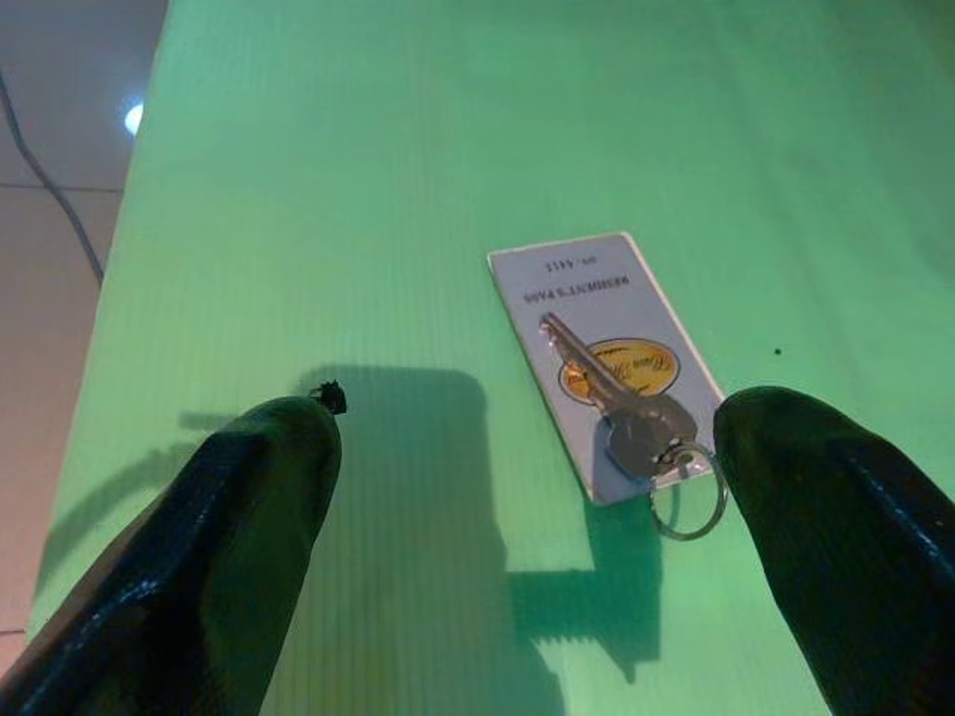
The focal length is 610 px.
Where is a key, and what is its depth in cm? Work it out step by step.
Position in the image: (648, 424)
Opposite edges: (549, 336), (676, 462)
Size in the image = sqrt((676 - 549)^2 + (462 - 336)^2) = 179 px
True size ≈ 4.9 cm
Depth = focal length * true size / size in the image = 610 * 4.9 / 179 = 16.7 cm
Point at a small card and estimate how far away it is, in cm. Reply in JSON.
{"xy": [594, 282], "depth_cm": 19.0}
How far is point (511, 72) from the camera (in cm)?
23.5
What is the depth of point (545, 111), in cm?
22.8
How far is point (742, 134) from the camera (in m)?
0.246
